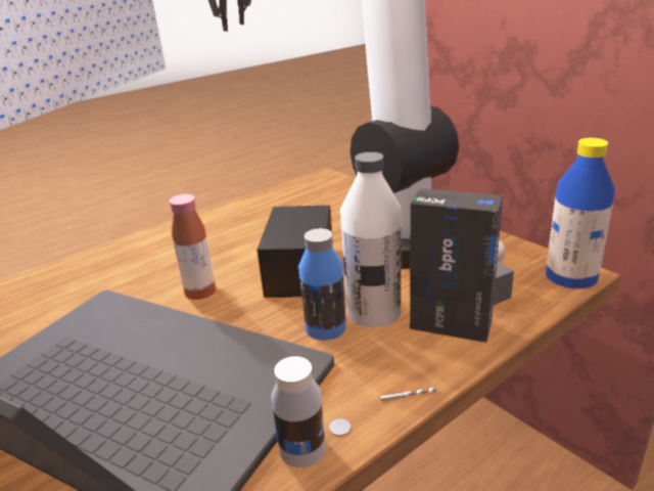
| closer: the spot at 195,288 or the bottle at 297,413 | bottle at 297,413 |
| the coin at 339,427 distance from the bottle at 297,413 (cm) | 8.0 |
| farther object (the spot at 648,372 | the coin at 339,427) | spot at 648,372 |
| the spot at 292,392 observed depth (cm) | 45.4 |
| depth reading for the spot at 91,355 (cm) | 62.5 |
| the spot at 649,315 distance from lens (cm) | 97.5 |
